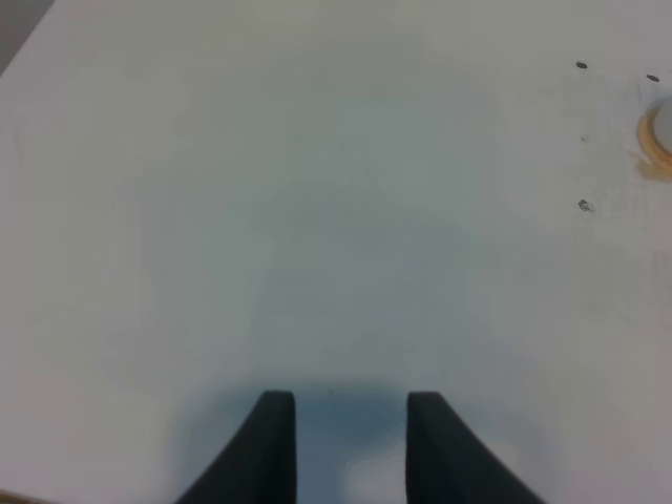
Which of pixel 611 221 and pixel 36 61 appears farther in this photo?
pixel 36 61

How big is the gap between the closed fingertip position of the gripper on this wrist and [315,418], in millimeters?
212

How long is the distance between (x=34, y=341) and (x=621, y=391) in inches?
12.39

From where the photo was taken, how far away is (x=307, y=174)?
41.5 centimetres

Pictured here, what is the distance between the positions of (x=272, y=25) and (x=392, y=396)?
308 millimetres

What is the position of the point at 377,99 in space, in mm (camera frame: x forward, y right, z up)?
(457, 26, 112)

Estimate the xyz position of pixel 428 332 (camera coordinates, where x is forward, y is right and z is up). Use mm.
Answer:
(358, 49, -43)

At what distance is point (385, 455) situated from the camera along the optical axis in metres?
0.321

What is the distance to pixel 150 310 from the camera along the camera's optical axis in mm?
355

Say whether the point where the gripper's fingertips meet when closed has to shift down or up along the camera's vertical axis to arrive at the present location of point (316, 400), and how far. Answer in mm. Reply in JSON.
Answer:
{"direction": "down", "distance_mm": 46}

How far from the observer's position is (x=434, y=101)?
45.8cm

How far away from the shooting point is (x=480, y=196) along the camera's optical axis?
0.412m

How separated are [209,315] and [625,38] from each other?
39.2 cm

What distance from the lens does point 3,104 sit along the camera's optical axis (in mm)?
435

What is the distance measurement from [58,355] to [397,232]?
203 mm

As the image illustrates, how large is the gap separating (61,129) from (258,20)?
172 mm

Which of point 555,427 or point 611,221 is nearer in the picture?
point 555,427

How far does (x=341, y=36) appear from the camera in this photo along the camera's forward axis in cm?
49.3

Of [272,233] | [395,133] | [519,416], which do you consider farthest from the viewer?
[395,133]

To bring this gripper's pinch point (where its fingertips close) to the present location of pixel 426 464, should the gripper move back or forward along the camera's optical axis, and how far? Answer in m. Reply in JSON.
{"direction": "back", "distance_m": 0.023}

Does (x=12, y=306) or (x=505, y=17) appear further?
(x=505, y=17)

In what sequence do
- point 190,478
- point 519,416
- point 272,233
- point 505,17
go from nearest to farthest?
1. point 190,478
2. point 519,416
3. point 272,233
4. point 505,17

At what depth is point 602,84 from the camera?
1.565 feet

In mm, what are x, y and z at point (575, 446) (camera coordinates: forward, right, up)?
(329, 120, -98)

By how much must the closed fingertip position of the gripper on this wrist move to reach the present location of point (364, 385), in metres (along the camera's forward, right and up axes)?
(0.216, 0.009, -0.039)

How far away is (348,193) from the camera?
40.8 centimetres

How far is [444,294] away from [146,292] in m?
0.171
